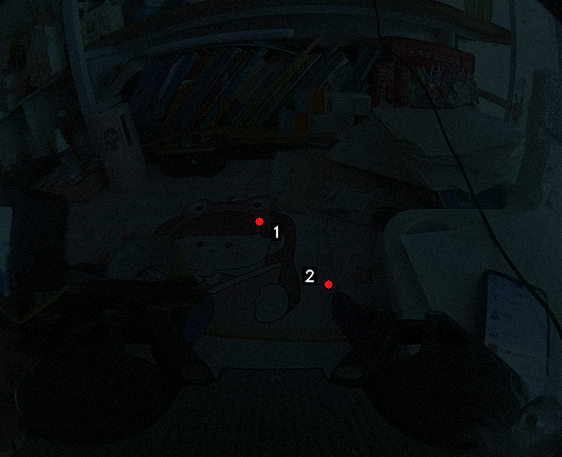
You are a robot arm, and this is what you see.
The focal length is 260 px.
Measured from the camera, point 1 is 13.5 in away.
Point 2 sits 10.1 in from the camera.
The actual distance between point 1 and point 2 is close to 5.2 in.
